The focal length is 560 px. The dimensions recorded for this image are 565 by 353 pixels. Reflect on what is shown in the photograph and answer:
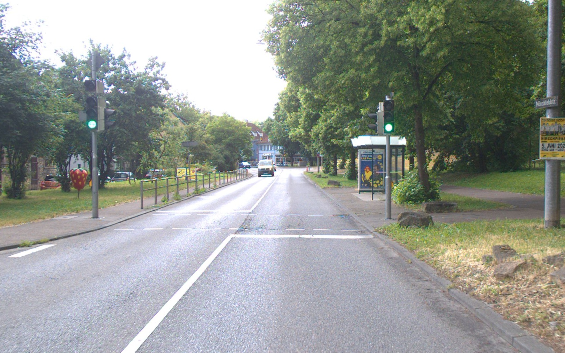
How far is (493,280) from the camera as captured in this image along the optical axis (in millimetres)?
6673

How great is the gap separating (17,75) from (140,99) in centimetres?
1023

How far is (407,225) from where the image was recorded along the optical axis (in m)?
13.2

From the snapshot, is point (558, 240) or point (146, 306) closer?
point (146, 306)

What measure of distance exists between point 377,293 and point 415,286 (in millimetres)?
746

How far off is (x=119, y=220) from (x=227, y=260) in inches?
299

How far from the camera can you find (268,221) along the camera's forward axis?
1616cm

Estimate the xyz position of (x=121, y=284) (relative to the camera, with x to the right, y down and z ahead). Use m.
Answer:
(-2.15, 1.39, 7.69)

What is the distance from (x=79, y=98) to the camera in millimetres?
28311

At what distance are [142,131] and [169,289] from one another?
77.3 ft

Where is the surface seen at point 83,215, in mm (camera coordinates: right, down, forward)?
(-6054, 1129, 17489)

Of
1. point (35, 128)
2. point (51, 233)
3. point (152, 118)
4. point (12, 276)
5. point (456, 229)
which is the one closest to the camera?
point (12, 276)

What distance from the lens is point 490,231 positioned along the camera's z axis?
1179 cm

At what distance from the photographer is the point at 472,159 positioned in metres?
44.6

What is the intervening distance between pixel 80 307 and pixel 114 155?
25.6 m

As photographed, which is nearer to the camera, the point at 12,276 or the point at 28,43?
the point at 12,276

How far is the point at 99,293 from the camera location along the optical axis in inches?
280

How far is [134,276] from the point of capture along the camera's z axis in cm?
839

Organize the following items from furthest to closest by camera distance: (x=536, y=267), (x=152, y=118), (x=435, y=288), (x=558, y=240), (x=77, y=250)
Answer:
(x=152, y=118) → (x=77, y=250) → (x=558, y=240) → (x=435, y=288) → (x=536, y=267)

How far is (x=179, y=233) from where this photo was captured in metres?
13.5

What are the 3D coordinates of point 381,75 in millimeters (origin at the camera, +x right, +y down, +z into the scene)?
(3552, -3454, 19988)

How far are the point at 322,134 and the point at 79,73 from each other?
745 inches

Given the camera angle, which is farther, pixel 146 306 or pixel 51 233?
pixel 51 233
